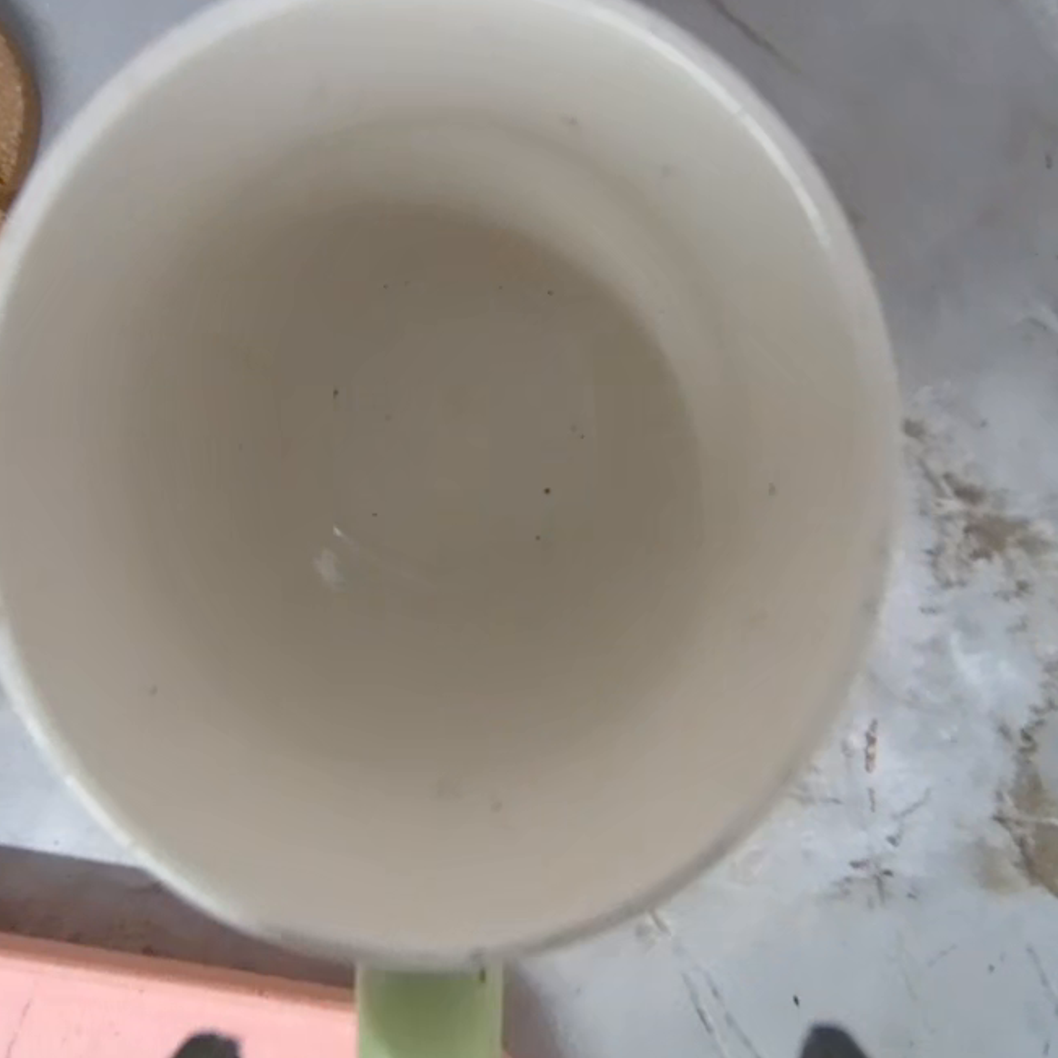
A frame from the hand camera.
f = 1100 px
Operator: Teleop here, how wide is the light green cup @ (x=424, y=447) so I can set the jaws? I need it in centimeters. No need to be exact. Number only.
Robot: 8
